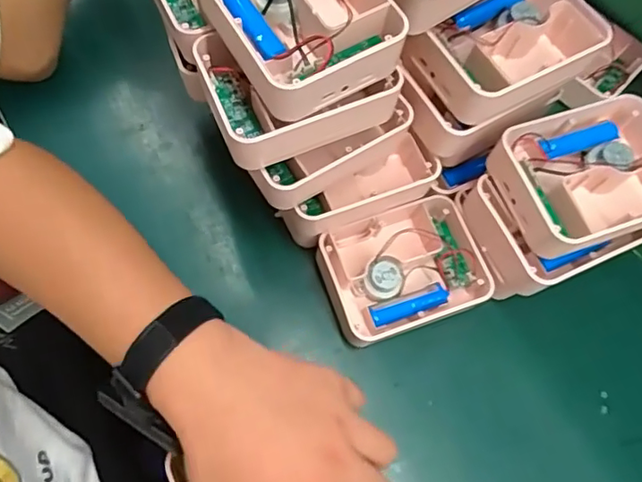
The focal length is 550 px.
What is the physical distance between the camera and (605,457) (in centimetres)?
46.9

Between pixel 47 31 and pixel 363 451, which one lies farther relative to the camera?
pixel 47 31

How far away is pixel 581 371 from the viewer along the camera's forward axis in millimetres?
486

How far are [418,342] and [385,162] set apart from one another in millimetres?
157

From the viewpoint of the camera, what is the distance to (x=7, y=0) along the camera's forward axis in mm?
446

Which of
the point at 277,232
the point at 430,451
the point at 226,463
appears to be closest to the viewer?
the point at 226,463

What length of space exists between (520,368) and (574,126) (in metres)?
0.203

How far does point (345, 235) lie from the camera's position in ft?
1.623

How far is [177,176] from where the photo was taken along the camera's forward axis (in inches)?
20.27

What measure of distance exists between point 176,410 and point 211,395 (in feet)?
0.075

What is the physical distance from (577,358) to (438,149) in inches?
8.53

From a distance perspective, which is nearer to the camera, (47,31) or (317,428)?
(317,428)

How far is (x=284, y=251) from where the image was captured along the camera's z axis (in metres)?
0.503

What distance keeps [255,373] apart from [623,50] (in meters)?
0.522

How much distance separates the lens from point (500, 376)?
0.475m

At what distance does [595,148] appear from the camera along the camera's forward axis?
434 millimetres

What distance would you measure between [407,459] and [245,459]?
0.568 feet

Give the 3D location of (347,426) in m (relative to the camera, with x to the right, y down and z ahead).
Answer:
(0.016, 0.115, 0.361)

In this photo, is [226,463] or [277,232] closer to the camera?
[226,463]

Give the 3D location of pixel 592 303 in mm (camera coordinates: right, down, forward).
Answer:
(234, 52, 494)

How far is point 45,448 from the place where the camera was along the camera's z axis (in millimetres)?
441

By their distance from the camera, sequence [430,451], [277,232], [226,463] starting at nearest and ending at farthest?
1. [226,463]
2. [430,451]
3. [277,232]

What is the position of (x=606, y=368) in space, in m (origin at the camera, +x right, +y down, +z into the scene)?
(0.241, 0.106, 0.489)
